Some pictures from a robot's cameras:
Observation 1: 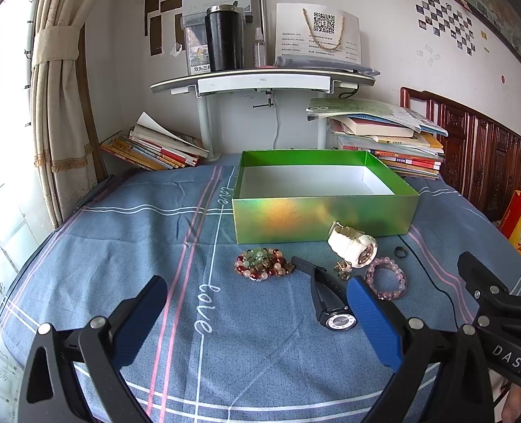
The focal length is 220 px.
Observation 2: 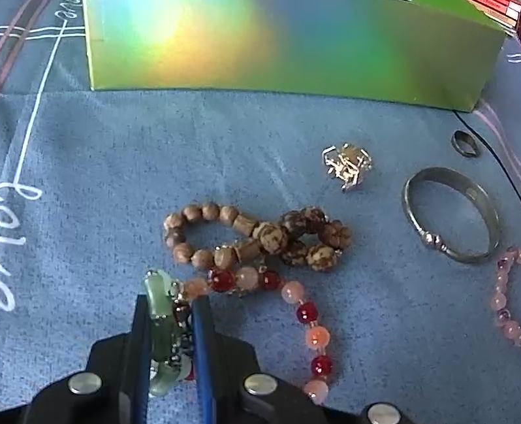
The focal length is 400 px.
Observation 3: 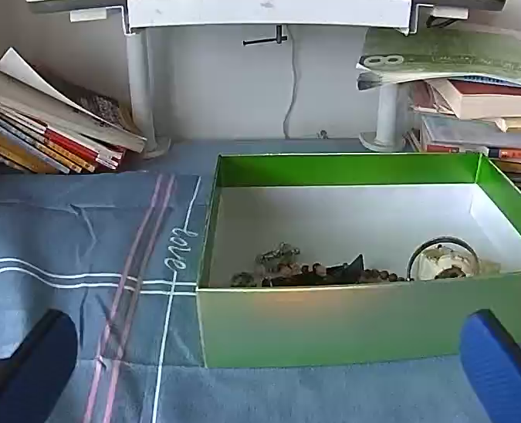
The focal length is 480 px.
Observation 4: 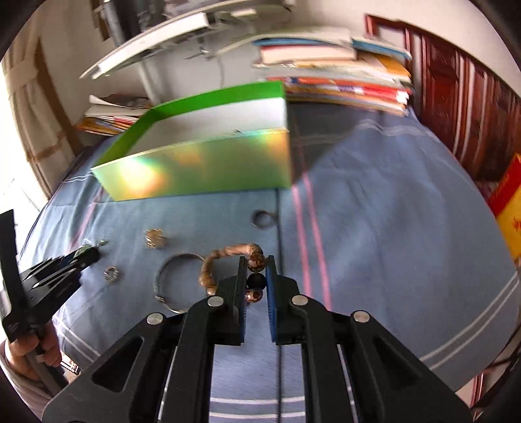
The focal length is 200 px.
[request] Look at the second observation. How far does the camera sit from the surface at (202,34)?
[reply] 19.2cm
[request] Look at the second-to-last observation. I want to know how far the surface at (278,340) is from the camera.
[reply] 29.7cm
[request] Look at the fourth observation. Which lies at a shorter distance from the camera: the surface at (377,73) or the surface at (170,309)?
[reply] the surface at (170,309)
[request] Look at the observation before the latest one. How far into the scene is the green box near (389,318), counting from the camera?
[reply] 28.9cm
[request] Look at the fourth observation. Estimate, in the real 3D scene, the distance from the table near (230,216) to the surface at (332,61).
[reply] 31.3cm
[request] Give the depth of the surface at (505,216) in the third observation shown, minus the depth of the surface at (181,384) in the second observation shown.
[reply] 28.4cm
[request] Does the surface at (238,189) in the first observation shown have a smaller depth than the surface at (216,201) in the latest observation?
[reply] no
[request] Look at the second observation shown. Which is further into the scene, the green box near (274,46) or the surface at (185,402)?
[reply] the green box near (274,46)
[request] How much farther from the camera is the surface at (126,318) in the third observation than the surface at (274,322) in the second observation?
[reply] 21.5cm
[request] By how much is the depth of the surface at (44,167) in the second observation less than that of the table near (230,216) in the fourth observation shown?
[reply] 4.2cm
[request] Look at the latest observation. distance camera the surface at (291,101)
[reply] 34.8cm
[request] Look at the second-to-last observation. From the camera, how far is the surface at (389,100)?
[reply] 62.1cm
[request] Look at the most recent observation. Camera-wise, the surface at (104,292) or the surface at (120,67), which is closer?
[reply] the surface at (104,292)
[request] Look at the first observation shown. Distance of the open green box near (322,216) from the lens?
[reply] 27.6cm
